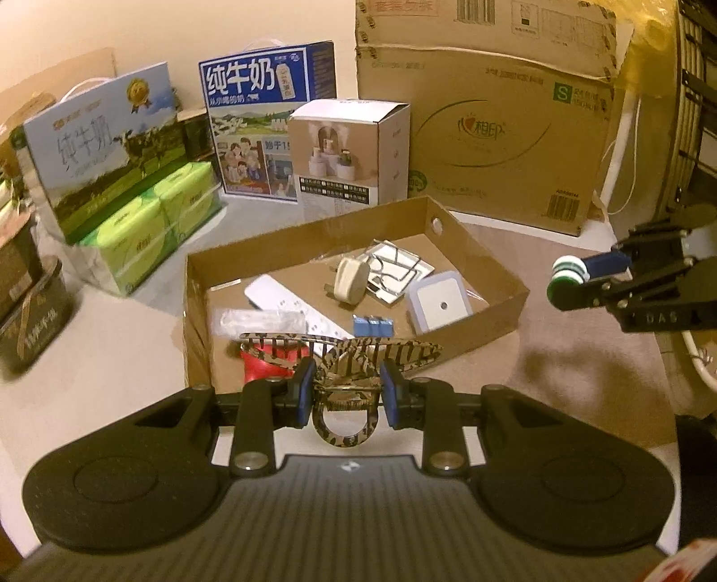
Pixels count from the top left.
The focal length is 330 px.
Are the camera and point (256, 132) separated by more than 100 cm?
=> no
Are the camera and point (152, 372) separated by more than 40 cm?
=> no
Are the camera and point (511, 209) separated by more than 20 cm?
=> yes
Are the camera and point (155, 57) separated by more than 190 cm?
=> no
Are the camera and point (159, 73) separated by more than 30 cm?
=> yes
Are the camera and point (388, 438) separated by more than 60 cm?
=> no
